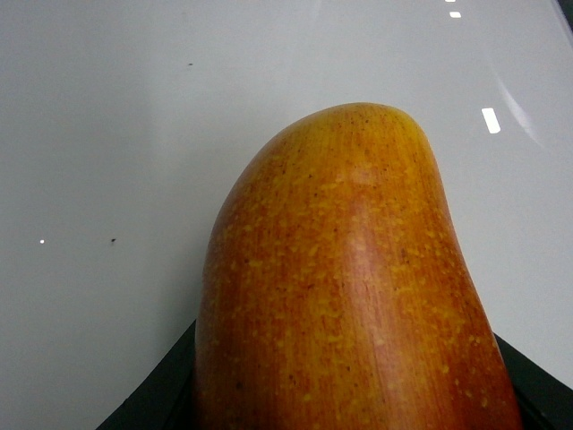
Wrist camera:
(1) The point at column 163, row 372 or the point at column 123, row 125, farther from camera? Tell me briefly.
Solution: The point at column 123, row 125 lies farther out.
(2) How far from the camera would you say the point at column 423, row 248 is, in cm? No need to be exact. Tell me briefly.
Solution: About 6 cm from the camera.
(3) How far off is the point at column 406, row 154 from whoever took this picture, in cm? No need to be exact. Tell me briefly.
Solution: Around 7 cm.
(4) distance from the point at column 423, row 354 to the point at column 423, row 248, in cm? No need to be exact. Tell me briefly.
Solution: Looks like 2 cm.
(5) Tell me: the point at column 163, row 30 or the point at column 423, row 354, which is nearer the camera? Tell me briefly.
Solution: Should be the point at column 423, row 354.
(6) Estimate the distance from the camera to the point at column 133, row 329. (in cm) No need to be exact. Tell me briefly.
Solution: The point at column 133, row 329 sits about 10 cm away.
